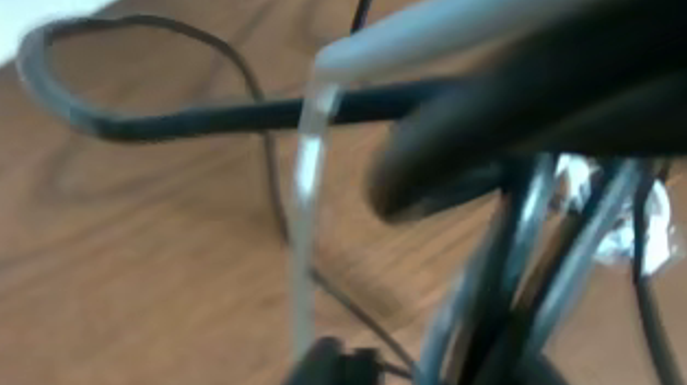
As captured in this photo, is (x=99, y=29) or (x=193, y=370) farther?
(x=99, y=29)

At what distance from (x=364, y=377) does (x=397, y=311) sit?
0.38 m

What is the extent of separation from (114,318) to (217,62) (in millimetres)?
186

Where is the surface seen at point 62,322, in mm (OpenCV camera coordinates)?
(-173, 80, 475)

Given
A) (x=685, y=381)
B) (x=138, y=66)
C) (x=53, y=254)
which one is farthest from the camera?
(x=138, y=66)

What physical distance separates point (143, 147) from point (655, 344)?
36.9cm

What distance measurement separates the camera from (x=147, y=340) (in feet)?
1.54

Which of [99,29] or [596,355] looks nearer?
[596,355]

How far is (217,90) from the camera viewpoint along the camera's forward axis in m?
0.51

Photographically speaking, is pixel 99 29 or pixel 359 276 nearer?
pixel 359 276

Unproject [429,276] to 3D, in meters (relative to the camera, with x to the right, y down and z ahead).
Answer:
(0.058, 0.055, 0.475)

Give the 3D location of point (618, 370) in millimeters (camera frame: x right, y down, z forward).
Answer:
(179, 116, 455)

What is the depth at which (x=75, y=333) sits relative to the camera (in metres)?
0.47

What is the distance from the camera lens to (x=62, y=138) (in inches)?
19.98

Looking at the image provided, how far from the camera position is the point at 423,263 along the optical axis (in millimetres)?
477

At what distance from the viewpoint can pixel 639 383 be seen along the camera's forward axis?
45.2cm

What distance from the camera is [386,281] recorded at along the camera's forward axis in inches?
18.69

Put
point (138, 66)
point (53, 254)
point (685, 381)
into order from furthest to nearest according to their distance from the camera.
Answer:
point (138, 66) > point (53, 254) > point (685, 381)

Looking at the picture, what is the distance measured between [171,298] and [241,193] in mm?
80

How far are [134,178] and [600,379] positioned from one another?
1.099 ft

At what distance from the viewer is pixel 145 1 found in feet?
1.75

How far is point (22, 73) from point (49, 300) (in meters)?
0.16

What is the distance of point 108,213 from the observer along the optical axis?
1.617 ft
